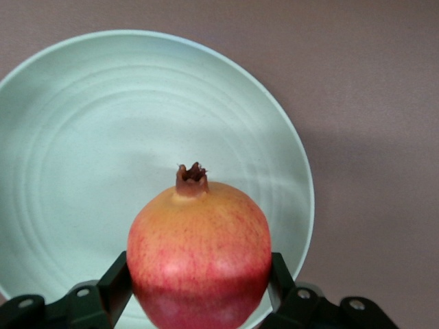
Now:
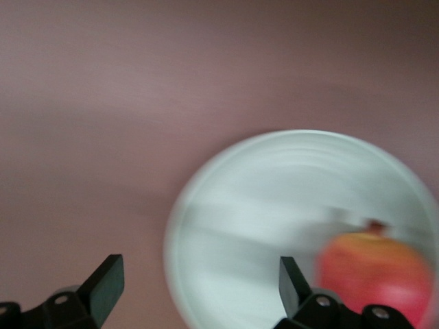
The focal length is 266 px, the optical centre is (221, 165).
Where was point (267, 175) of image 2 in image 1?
[86, 111]
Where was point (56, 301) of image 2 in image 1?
on the gripper
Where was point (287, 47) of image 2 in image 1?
out of view
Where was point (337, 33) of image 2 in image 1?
out of view
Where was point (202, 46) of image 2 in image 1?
out of view
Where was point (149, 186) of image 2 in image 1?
out of view
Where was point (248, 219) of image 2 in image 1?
[75, 173]
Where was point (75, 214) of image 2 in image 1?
out of view
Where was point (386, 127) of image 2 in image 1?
[231, 32]
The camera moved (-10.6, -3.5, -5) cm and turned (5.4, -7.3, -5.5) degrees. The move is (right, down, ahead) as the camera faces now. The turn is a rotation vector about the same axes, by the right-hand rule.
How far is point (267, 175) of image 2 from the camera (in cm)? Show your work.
Match in image 1: (86, 111)
Lens distortion: small
With the camera's turn undone = (86, 111) rotated by (-5.4, 7.3, 5.5) degrees = (132, 129)
Shift in x = 132 - 267 = -135 px
Pixels from centre = 132 - 221 = -89 px
Depth = (focal length * move right - pixels from centre * move ahead) / shift = (266 * (-10.6) - (-89) * (-5)) / (-135) = (-2819.6 - 445) / (-135) = -3264.6 / (-135) = 24.2 cm
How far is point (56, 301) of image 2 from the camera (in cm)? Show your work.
Match in image 1: it moves with the camera, so can't triangulate
Estimated depth ~ 10.3 cm
